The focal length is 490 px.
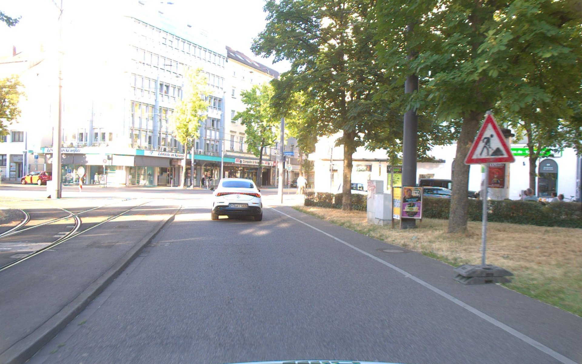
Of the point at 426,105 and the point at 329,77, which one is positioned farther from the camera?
the point at 329,77

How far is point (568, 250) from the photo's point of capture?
31.1ft

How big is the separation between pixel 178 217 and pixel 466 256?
36.0 feet

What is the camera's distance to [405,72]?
11.9 m

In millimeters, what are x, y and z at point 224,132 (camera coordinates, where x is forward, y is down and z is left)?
(72391, -6599, 10490)

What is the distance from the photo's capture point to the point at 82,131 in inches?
2271

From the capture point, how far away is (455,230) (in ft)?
38.5

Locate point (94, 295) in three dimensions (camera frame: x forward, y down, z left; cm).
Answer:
(616, 140, 253)

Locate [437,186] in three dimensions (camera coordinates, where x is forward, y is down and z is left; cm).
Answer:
(3063, 44, -888)

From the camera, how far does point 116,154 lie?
5234 cm

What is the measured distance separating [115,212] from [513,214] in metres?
14.5

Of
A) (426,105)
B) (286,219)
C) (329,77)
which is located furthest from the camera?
(329,77)

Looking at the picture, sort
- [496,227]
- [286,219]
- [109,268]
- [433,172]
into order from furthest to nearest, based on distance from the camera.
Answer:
[433,172] → [286,219] → [496,227] → [109,268]

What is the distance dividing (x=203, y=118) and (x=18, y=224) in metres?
45.2

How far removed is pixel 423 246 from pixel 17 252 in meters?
8.20

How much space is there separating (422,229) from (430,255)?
3342 millimetres

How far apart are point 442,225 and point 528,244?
402cm

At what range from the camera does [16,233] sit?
1190 centimetres

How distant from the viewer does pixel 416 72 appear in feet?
42.4

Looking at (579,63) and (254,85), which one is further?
(254,85)

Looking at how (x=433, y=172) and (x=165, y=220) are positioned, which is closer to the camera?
(x=165, y=220)

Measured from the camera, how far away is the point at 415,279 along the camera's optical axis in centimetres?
757

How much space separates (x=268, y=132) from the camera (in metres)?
73.8
